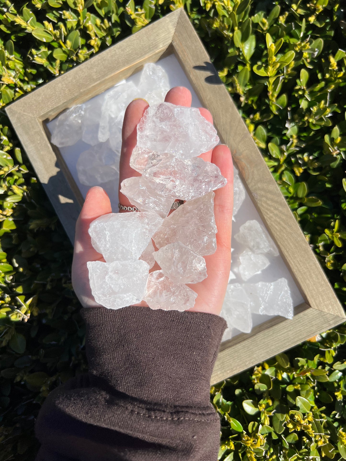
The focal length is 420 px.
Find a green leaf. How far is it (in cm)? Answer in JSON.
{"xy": [249, 47], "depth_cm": 38.4}
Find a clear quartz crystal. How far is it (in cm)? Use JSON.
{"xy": [185, 177], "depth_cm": 33.2}
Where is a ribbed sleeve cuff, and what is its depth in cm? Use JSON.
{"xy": [153, 353], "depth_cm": 30.6}
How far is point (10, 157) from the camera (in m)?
0.395
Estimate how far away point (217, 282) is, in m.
0.337
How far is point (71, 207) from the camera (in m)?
0.367
